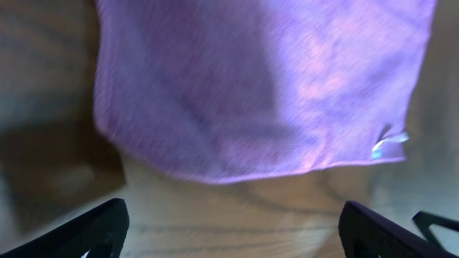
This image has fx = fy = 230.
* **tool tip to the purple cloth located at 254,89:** 0.072 m.
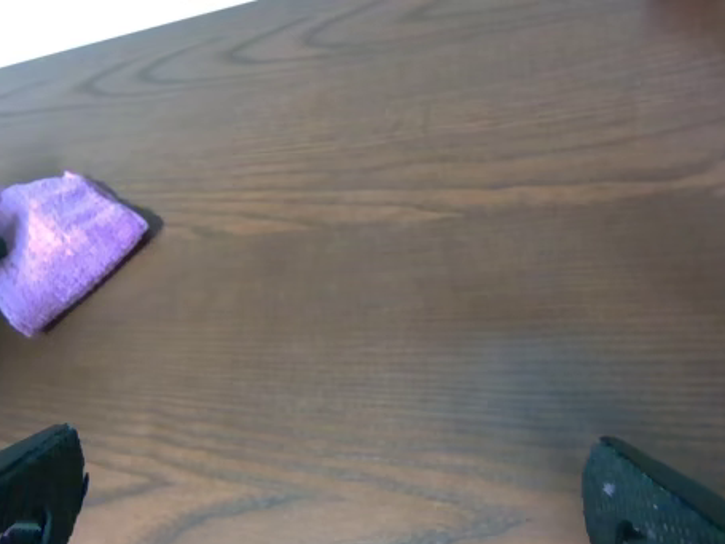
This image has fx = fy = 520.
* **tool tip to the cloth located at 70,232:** 0.371 m.
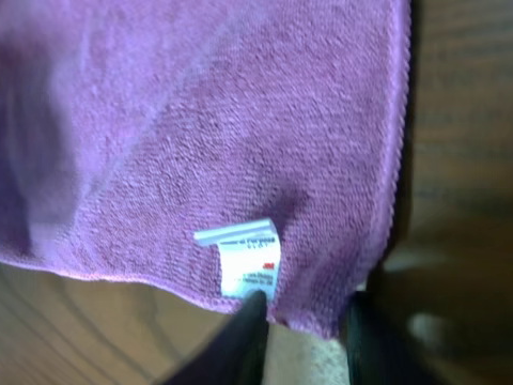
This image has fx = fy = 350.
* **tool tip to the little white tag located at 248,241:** 0.031 m.
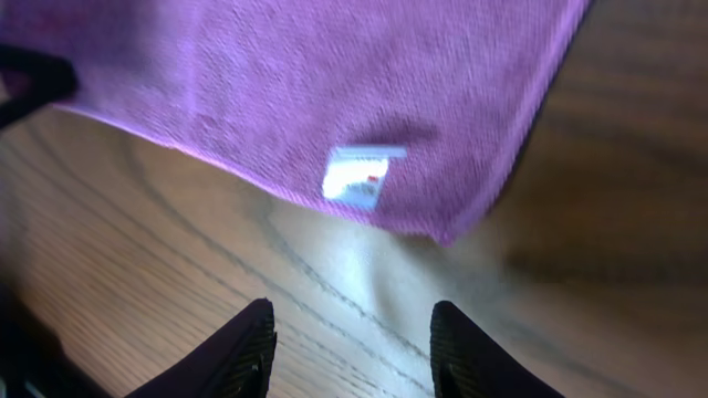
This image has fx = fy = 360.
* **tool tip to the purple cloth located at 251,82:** 0.102 m.
